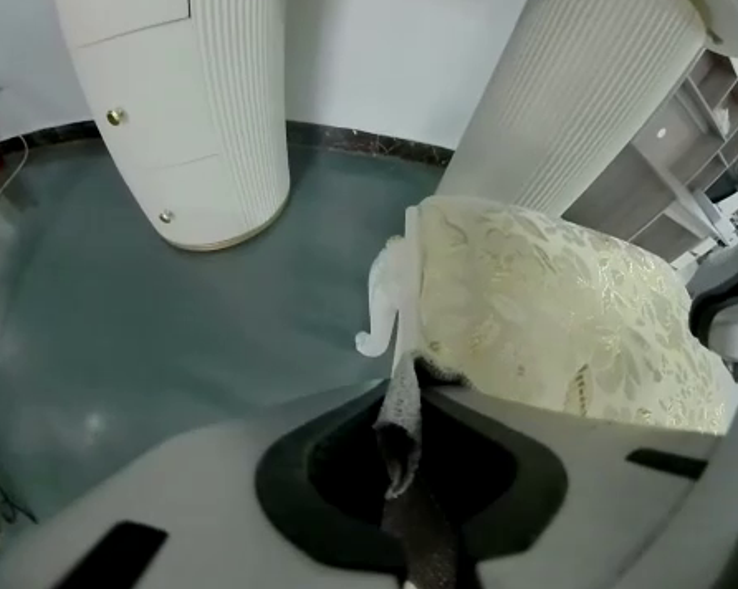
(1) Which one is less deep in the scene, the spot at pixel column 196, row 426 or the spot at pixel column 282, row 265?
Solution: spot at pixel column 196, row 426
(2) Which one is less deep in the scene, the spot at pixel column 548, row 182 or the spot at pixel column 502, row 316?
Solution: spot at pixel column 502, row 316
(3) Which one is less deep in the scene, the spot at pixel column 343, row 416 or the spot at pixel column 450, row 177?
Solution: spot at pixel column 343, row 416
